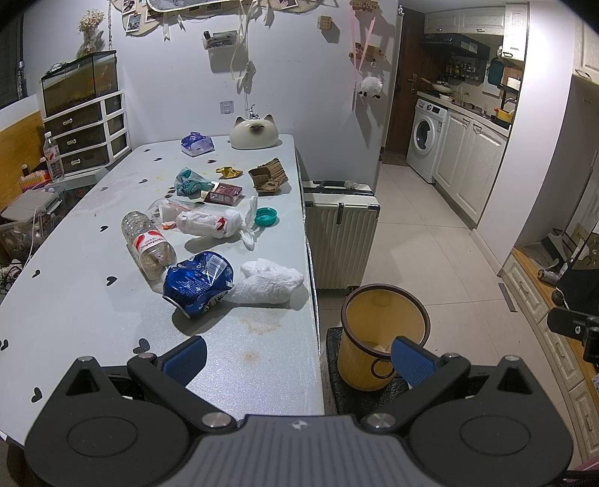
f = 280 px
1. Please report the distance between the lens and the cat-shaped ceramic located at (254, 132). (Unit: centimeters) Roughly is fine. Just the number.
87
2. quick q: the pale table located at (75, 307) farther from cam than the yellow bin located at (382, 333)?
no
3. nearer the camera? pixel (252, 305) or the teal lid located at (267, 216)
pixel (252, 305)
